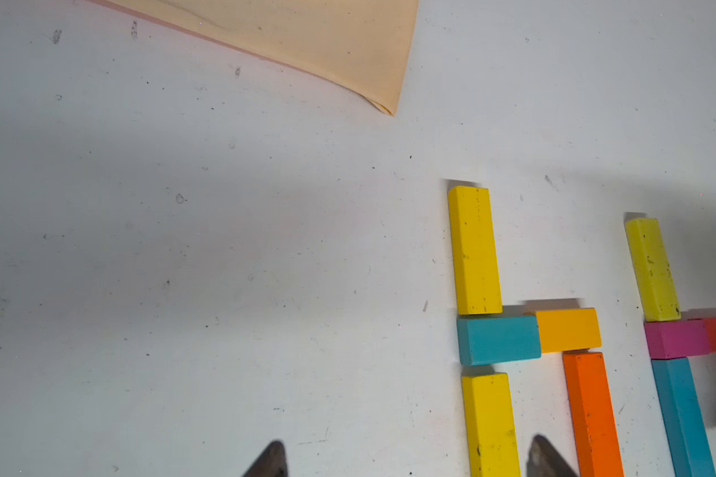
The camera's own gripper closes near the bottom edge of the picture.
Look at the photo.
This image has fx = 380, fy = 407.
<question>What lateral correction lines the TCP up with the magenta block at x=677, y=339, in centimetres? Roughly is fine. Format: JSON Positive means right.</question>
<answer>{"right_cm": 24}</answer>
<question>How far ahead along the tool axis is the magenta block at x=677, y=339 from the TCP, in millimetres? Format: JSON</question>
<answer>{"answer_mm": 197}</answer>
